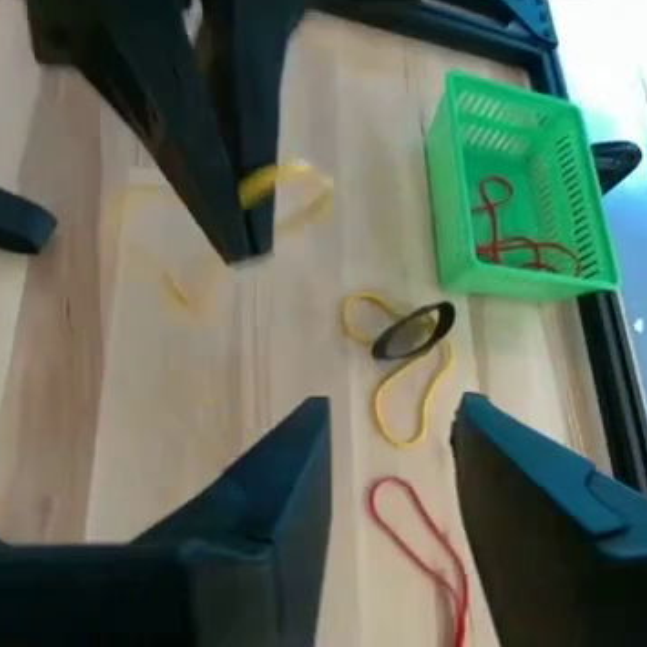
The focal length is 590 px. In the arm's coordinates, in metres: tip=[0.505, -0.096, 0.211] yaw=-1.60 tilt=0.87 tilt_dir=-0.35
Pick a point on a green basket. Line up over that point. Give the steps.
Green basket: pixel (516, 183)
Going straight down, the gripper lands at: (216, 535)
Error right in the picture ≈ 0.202 m
Error up in the picture ≈ 0.261 m
Picture right, in the arm's axes = (cos(yaw), sin(yaw)) = (cos(-1.60), sin(-1.60)) = (-0.029, -1.000)
Picture up, in the arm's axes = (-sin(yaw), cos(yaw)) = (1.000, -0.029)
Move = error right × picture right + error up × picture up = 0.202 × (-0.029, -1.000) + 0.261 × (1.000, -0.029) = (0.255, -0.210) m
Target = tip + move = (0.505, -0.096) + (0.255, -0.210) = (0.760, -0.306) m
Length of the move = √(0.255² + (-0.210)²) = 0.330 m
Lined up to begin with (within 0.02 m)? 0.330 ≥ 0.02, so no
